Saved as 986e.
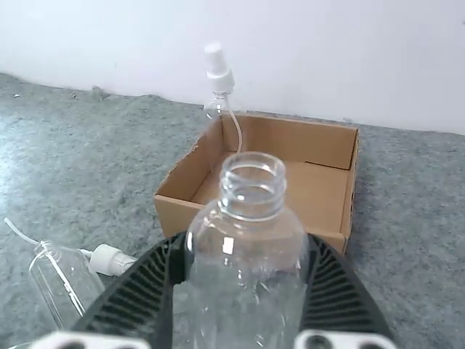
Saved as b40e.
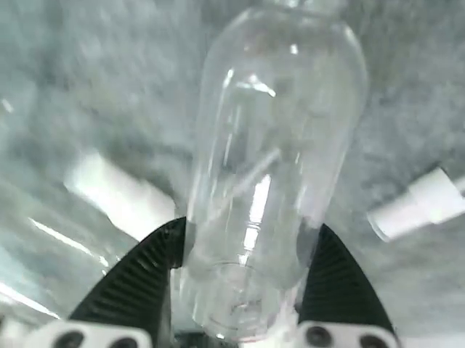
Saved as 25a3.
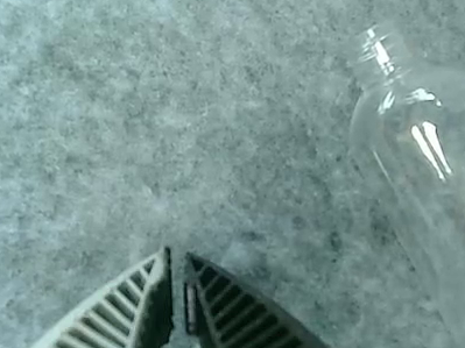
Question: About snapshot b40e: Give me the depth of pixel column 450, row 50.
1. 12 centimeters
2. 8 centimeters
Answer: 1. 12 centimeters

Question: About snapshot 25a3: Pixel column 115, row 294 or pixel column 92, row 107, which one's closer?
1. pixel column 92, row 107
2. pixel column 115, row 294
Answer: 2. pixel column 115, row 294

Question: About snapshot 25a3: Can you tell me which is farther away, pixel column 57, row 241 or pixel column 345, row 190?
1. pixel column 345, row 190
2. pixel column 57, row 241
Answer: 1. pixel column 345, row 190

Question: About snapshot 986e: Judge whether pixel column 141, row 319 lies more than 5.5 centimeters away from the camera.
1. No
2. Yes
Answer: 2. Yes

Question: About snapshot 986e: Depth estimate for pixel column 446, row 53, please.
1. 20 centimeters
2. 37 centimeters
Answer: 2. 37 centimeters

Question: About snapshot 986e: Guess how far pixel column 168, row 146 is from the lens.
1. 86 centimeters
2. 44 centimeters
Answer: 2. 44 centimeters

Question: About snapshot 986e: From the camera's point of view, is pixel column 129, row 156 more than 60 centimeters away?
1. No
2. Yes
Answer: 1. No

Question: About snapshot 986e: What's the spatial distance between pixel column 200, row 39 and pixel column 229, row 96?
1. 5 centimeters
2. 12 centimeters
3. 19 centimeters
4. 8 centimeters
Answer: 3. 19 centimeters

